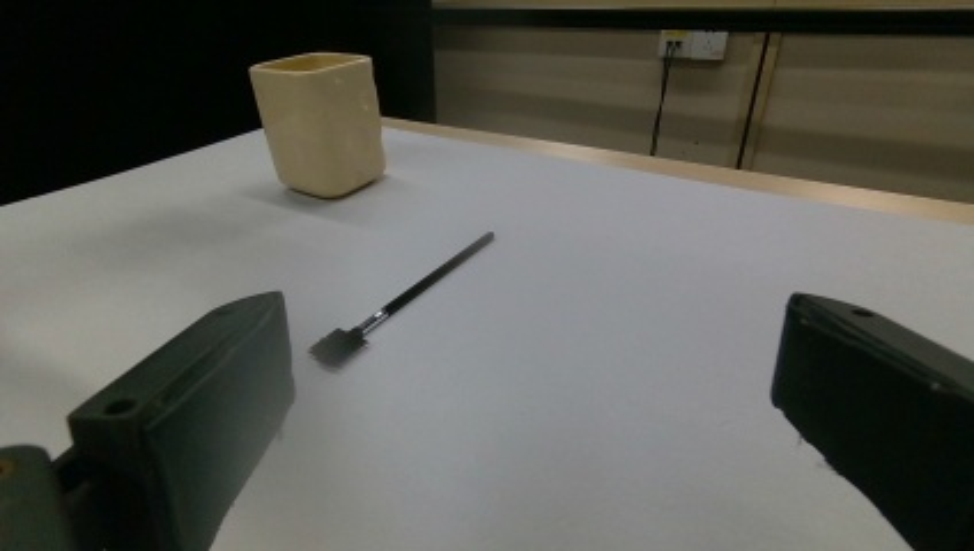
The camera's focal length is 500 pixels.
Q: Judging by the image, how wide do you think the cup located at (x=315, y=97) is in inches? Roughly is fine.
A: Probably around 4 in.
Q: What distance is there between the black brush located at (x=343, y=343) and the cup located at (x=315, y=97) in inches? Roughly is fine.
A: About 9 in, straight-line.
